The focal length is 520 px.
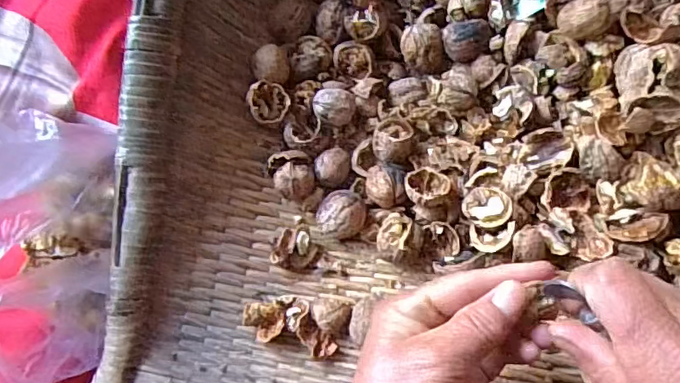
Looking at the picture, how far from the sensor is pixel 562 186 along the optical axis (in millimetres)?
331

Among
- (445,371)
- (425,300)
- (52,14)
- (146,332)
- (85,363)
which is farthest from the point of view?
(52,14)

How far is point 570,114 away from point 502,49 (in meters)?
0.068

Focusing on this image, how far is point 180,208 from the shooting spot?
37.4cm

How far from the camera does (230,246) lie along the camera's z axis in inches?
15.06

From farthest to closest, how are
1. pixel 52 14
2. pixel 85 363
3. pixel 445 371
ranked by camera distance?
1. pixel 52 14
2. pixel 85 363
3. pixel 445 371

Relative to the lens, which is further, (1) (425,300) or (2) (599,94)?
(2) (599,94)

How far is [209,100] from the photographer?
1.289 feet

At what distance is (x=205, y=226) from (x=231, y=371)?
10.4 cm

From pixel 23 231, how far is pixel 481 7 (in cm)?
34.6

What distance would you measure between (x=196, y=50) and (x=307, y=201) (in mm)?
139

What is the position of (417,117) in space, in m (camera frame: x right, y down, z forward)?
(0.058, -0.055, 0.386)

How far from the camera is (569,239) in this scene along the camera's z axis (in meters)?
0.319

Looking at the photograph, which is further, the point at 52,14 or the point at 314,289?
the point at 52,14

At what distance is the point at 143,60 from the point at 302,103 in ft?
0.389

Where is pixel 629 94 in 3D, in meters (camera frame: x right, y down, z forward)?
(0.184, -0.062, 0.332)

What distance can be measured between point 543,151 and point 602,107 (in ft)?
0.156

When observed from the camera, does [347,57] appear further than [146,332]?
Yes

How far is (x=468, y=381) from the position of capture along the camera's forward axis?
22.8 centimetres

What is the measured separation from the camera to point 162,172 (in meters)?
0.367

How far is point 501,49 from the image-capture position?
1.246ft

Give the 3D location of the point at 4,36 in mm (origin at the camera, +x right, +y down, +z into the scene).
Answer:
(-304, -141, 472)

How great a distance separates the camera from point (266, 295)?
0.368 metres
